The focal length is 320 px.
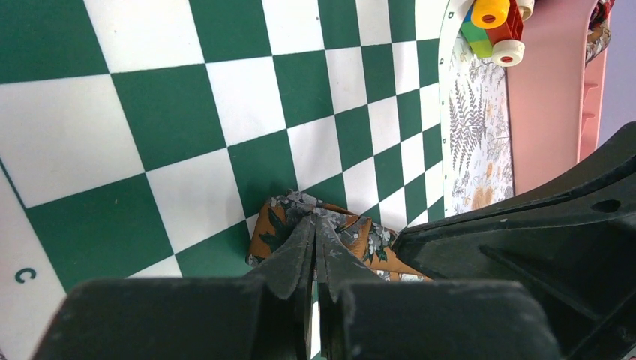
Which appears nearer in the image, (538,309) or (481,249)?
(538,309)

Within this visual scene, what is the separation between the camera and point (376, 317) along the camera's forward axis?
0.104ft

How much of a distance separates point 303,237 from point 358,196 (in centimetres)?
11.9

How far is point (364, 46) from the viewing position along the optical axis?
0.211 meters

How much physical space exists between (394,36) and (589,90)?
530mm

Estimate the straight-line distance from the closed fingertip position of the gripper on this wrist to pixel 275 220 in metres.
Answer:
0.020

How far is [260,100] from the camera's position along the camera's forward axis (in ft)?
0.523

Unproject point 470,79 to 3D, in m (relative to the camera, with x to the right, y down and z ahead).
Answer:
(0.166, -0.114, 0.351)

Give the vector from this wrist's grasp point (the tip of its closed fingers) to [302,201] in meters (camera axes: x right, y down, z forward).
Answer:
(-0.006, -0.010, 0.017)

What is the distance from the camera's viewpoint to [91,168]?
0.370ft

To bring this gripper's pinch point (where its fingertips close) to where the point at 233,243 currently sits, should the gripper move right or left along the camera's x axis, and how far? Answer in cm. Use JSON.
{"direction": "left", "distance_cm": 4.0}

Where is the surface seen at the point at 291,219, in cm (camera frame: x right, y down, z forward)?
(-1.3, 1.7, 15.3)

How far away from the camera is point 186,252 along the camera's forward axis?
14.1 centimetres

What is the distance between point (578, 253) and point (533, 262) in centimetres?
1.7

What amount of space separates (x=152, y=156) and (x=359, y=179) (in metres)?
0.136

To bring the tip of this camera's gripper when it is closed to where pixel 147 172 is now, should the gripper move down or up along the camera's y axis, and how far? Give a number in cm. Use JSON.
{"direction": "up", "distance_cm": 2.3}

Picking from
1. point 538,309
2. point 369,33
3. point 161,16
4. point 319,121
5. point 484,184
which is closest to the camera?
point 538,309

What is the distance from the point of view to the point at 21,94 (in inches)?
3.85

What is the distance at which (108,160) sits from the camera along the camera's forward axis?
11.6 cm

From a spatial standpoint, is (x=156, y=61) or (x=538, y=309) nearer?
(x=538, y=309)

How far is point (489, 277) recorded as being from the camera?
0.141m

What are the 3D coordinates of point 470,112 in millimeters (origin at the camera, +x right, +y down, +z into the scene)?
(169, -79, 360)

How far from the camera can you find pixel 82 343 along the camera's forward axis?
1.19 inches

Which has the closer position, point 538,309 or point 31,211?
point 538,309

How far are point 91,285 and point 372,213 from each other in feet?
0.711

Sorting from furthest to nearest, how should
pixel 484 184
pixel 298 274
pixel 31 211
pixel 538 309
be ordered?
pixel 484 184 > pixel 31 211 > pixel 298 274 > pixel 538 309

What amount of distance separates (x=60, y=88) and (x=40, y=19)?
0.020 metres
